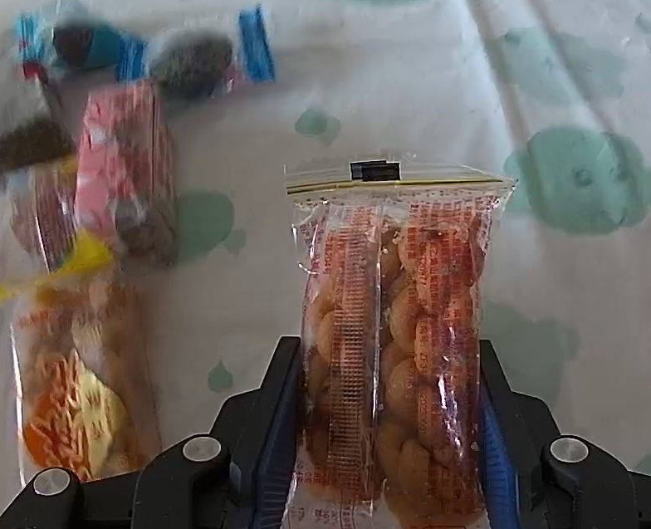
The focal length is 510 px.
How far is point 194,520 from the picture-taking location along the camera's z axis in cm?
6.7

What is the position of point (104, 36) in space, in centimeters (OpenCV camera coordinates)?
(-9.3, -8.9, 18.0)

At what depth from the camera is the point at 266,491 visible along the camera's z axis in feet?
0.258

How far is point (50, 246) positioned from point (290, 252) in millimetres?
74

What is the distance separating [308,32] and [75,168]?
106mm

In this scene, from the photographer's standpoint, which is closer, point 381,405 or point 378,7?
point 381,405

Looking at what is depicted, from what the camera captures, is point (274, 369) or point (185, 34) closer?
point (274, 369)

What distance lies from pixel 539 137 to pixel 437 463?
0.395ft

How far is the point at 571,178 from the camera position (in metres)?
0.157

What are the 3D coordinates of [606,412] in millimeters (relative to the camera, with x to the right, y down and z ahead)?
(78, 44, 126)

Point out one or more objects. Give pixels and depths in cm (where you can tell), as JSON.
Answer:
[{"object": "pink packet", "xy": [128, 164], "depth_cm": 13.1}, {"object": "clear twist packet", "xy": [80, 389]}]

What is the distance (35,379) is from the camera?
0.402ft

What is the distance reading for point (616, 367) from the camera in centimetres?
13.1

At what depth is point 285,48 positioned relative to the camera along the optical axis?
0.189 m

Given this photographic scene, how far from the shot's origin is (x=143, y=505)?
0.223 feet

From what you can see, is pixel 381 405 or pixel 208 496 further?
pixel 381 405

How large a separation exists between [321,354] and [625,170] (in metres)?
0.127

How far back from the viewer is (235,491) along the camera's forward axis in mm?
76
